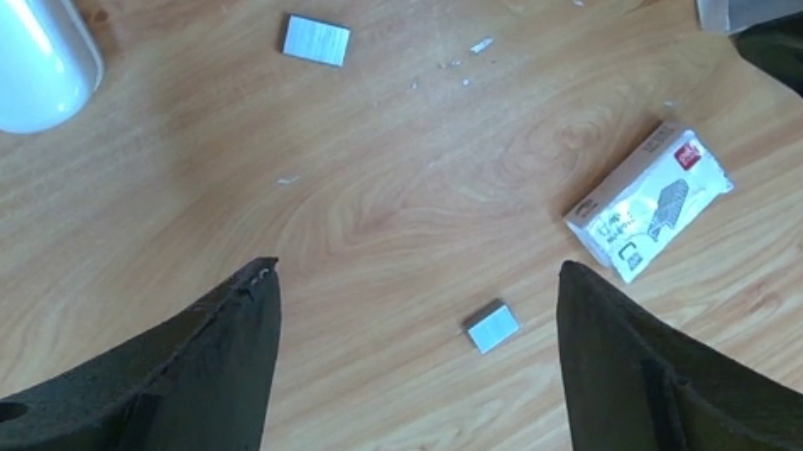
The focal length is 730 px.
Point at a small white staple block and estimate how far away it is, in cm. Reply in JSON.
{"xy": [318, 41], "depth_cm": 22.7}
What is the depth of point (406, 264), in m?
0.259
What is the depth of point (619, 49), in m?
0.264
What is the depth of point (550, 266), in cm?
27.6
